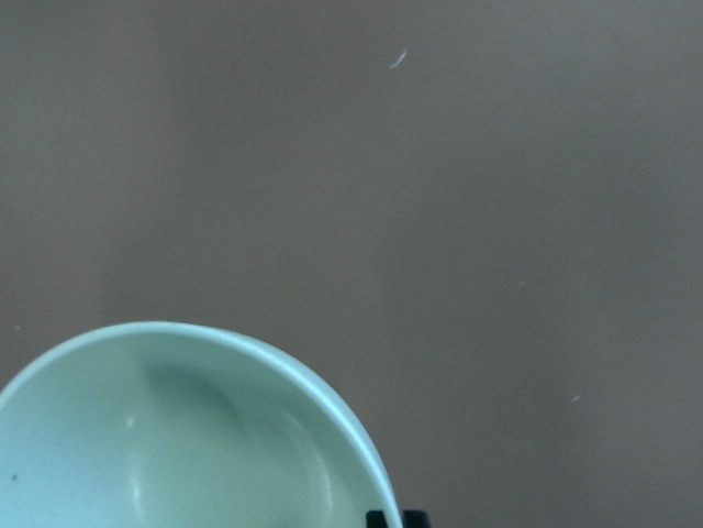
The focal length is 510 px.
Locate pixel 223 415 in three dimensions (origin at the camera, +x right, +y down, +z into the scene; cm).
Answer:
(-5.4, 6.4, 21.2)

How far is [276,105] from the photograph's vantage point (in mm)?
272

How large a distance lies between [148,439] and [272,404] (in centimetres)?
5.2

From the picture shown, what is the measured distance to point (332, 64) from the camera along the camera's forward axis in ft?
0.868

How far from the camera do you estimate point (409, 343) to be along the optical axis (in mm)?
246

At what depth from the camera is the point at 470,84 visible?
0.245 metres

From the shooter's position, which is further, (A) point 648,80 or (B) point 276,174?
(B) point 276,174

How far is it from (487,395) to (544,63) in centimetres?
15.6

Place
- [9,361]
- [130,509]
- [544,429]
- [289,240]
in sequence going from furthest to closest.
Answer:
1. [9,361]
2. [289,240]
3. [544,429]
4. [130,509]

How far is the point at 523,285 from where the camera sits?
233mm

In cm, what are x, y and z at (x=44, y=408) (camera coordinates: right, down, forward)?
(-11.6, 5.5, 19.0)

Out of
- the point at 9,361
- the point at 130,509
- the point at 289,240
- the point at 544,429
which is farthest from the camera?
the point at 9,361

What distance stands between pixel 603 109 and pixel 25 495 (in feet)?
0.928

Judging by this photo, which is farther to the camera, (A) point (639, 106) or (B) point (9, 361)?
(B) point (9, 361)

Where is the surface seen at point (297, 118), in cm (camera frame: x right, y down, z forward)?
(-2.9, -7.6, 26.8)

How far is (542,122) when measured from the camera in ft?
0.770

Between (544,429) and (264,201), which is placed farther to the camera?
(264,201)

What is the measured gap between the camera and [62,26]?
0.315m

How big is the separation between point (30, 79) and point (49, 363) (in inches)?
8.71

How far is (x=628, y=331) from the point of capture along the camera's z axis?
0.723 feet

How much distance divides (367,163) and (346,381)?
110mm

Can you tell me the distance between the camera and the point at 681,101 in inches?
8.63

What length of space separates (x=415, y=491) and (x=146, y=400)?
0.130 metres
